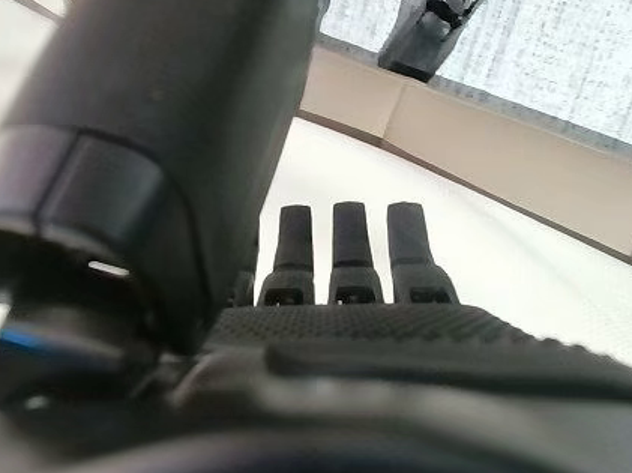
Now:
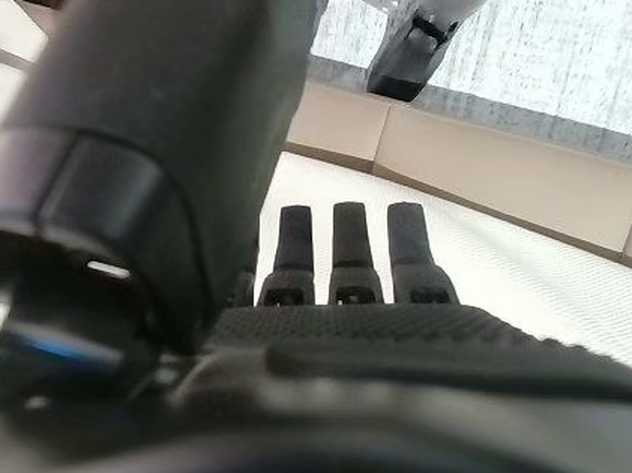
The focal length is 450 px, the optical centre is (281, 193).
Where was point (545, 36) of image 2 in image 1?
[565, 39]
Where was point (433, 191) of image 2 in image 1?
[443, 173]
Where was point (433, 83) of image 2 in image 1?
[445, 75]
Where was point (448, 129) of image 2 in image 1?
[464, 112]
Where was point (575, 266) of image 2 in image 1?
[585, 262]
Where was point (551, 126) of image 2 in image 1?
[562, 132]
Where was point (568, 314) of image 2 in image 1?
[575, 308]
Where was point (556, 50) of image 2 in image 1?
[575, 53]
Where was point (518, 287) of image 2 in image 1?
[525, 276]
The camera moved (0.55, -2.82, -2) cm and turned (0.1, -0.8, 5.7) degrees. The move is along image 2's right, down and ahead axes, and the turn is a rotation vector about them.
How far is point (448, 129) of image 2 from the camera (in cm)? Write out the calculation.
In image 1: (464, 112)
Lens distortion: small
With the camera's turn undone = (464, 112) rotated by (-0.1, 0.8, -5.7) degrees = (462, 94)
Shift in y = 94 - 129 = -35 px
Pixels from centre = 94 - 193 = -99 px
Depth = (focal length × move down - pixels from centre × move ahead) / shift = (450 × (-2.82) - (-99) × (-2)) / (-35) = (-1269 - 198) / (-35) = -1467 / (-35) = 41.9 cm
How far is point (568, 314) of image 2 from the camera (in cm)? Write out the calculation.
In image 1: (575, 308)
Lens distortion: small
With the camera's turn undone = (575, 308) rotated by (-0.1, 0.8, -5.7) degrees = (594, 280)
Shift in y = 280 - 314 = -34 px
Pixels from centre = 280 - 193 = 87 px
Depth = (focal length × move down - pixels from centre × move ahead) / shift = (450 × (-2.82) - 87 × (-2)) / (-34) = (-1269 - (-174)) / (-34) = -1095 / (-34) = 32.2 cm
